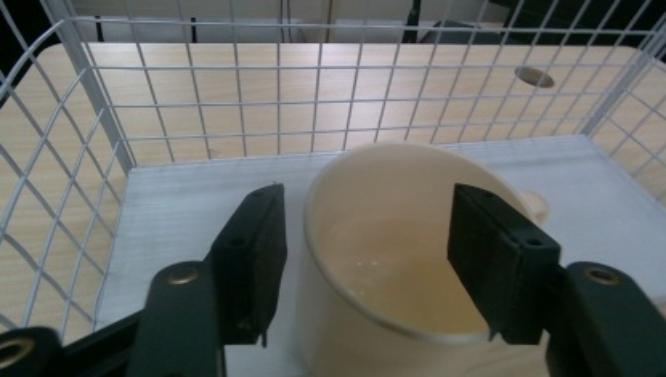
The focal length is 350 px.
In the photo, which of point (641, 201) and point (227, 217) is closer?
point (227, 217)

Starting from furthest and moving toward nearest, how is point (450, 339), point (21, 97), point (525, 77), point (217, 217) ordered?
point (525, 77)
point (21, 97)
point (217, 217)
point (450, 339)

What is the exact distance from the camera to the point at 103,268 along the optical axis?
0.203 metres

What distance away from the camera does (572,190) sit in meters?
0.270

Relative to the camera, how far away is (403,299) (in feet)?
0.598

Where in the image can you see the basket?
(315, 85)

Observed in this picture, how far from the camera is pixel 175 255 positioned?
19.7 centimetres

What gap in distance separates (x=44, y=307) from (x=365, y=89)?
1.006 feet

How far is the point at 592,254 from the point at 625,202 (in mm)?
74

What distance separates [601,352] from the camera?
5.0 cm

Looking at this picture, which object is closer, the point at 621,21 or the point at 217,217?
the point at 217,217

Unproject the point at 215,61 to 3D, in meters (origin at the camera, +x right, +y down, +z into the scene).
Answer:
(-0.125, -0.136, 0.372)

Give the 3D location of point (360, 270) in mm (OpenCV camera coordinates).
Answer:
(15, 44, 188)

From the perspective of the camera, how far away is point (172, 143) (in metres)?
0.278

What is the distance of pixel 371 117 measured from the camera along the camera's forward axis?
1.068 feet

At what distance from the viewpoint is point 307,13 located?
1.935m

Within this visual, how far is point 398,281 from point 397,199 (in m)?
0.049
